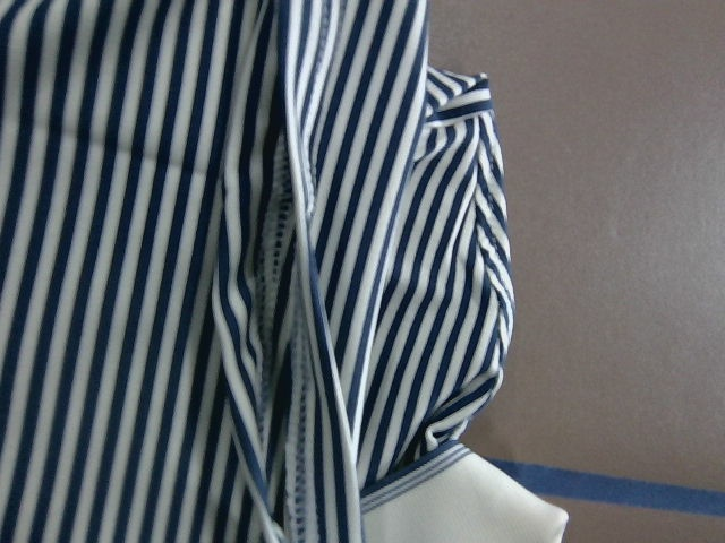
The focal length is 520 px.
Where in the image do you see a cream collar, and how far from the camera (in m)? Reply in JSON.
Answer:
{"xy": [476, 515], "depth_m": 0.150}

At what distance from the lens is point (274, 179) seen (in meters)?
0.14

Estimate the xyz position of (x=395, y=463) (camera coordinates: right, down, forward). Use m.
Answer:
(0.009, 0.056, 0.151)

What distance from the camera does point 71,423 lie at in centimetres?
12.6

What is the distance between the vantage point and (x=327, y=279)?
0.460 feet

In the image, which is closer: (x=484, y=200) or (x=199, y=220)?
(x=199, y=220)

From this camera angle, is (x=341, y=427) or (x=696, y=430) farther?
(x=696, y=430)

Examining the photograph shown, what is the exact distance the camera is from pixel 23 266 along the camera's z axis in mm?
123

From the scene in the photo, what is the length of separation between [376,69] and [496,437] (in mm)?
121

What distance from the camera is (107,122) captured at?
0.422ft

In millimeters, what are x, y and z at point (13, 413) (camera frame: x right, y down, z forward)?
(-82, 34, 122)

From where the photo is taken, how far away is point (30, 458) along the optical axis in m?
0.12

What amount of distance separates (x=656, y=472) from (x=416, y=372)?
0.11m

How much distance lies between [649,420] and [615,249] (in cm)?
6.6

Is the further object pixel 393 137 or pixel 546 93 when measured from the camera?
pixel 546 93

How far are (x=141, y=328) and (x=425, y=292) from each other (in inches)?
3.12

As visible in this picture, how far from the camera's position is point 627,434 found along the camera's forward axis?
192mm

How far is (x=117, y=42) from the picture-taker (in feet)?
0.42
